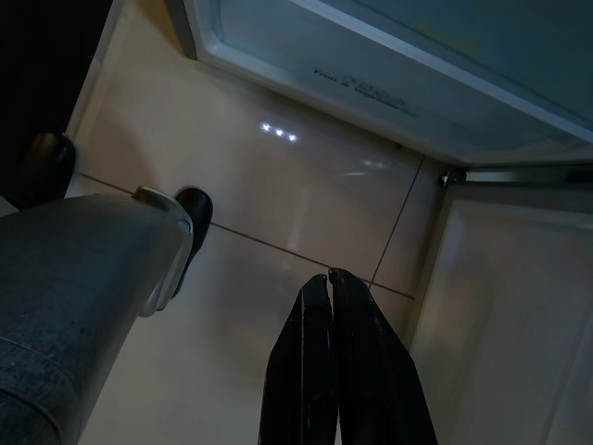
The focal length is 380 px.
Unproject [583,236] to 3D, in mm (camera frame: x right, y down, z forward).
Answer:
(328, 23, 418)

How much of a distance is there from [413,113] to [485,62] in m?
0.147

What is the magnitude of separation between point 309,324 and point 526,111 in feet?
1.440

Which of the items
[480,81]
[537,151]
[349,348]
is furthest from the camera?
[537,151]

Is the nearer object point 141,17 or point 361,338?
point 361,338

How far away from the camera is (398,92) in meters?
0.478

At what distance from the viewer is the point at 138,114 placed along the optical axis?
1.969ft

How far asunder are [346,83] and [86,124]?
413 mm

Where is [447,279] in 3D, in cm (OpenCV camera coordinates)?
(27.8, 11.5, 67.8)

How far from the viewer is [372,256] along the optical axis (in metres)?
0.699

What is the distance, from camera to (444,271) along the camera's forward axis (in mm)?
684

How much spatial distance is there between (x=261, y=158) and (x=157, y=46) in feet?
0.793

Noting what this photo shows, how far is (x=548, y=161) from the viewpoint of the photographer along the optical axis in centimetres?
47.2

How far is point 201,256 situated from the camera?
64.9 centimetres

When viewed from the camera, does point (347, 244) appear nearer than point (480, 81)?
No

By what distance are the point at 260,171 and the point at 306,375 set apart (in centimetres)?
59.0

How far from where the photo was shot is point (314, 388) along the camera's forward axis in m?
0.065

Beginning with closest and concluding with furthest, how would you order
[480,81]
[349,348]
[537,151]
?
1. [349,348]
2. [480,81]
3. [537,151]

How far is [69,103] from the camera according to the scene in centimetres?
57.5

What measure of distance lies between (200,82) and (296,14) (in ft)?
0.920

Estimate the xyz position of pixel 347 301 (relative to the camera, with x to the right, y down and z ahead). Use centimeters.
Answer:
(1.2, 1.9, 8.3)

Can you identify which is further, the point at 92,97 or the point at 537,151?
the point at 92,97

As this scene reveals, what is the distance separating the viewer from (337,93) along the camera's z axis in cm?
54.9
